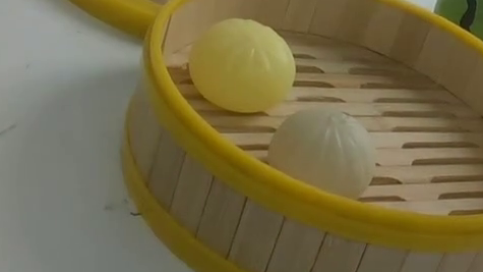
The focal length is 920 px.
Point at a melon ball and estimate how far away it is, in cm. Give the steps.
Pixel: (242, 58)
Edges: (188, 65), (294, 65)
Size in pixels = 294 - 188 = 106 px
Real size ≈ 5.4 cm
Depth = focal length * real size / size in pixels = 920 * 5.4 / 106 = 46.9 cm
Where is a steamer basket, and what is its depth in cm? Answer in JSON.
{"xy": [391, 262], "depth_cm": 38.7}
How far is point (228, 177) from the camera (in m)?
0.381
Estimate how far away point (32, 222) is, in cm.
40.5
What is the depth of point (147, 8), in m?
0.552
